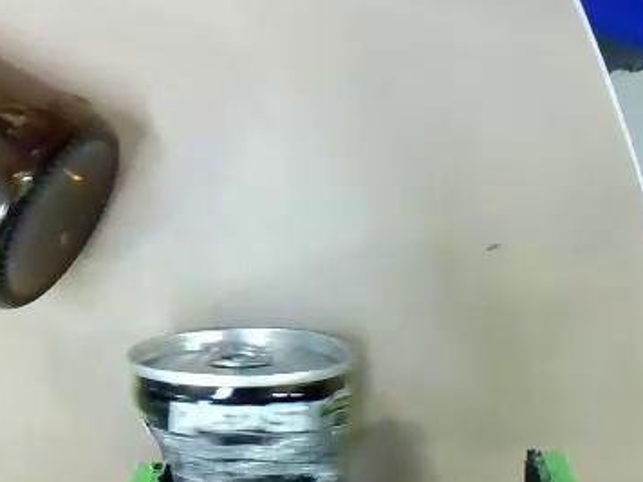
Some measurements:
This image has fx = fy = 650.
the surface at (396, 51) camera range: 16.9 cm.
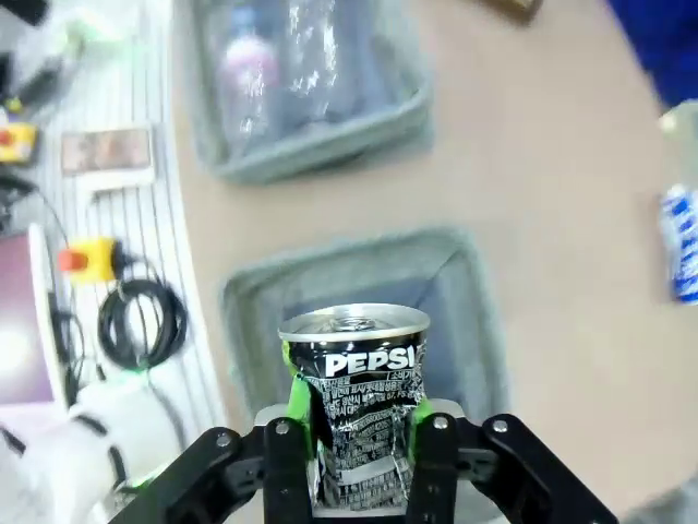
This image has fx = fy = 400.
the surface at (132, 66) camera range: 58.0 cm.
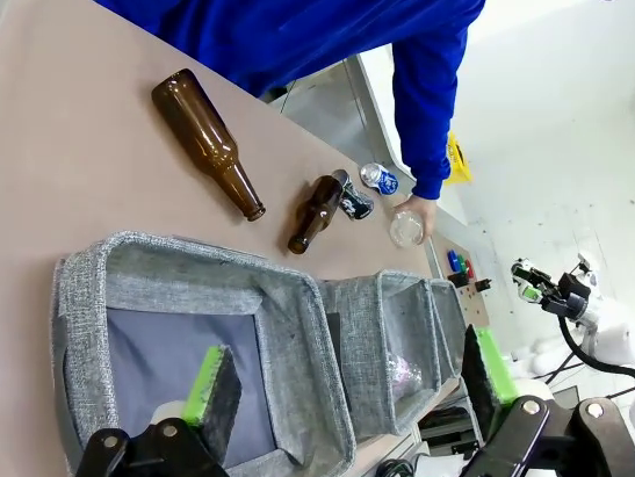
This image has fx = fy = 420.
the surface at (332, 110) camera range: 240.0 cm.
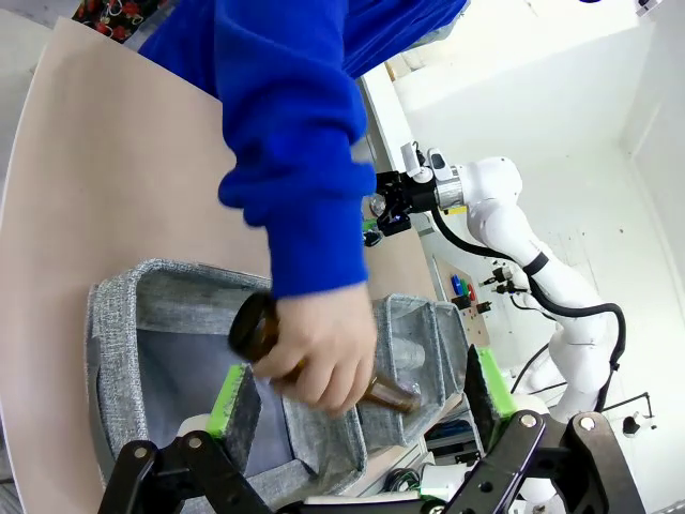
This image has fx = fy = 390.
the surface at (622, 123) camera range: 263.2 cm.
